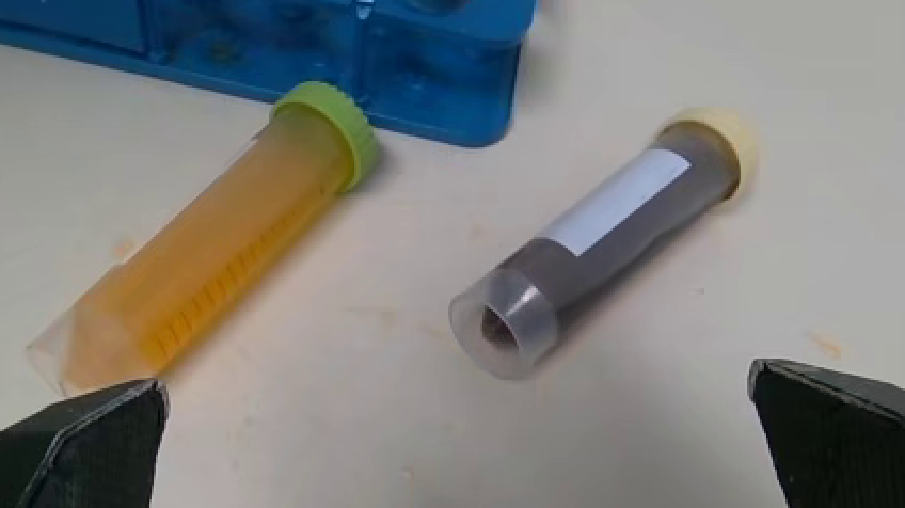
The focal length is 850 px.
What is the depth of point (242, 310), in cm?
24.2
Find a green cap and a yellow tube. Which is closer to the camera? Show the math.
Green cap: at (327, 101), depth ~ 25.3 cm
Yellow tube: at (152, 308), depth ~ 21.8 cm
Depths: 21.8 < 25.3
Closer: yellow tube
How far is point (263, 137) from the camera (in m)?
0.254
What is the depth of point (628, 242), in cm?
24.6
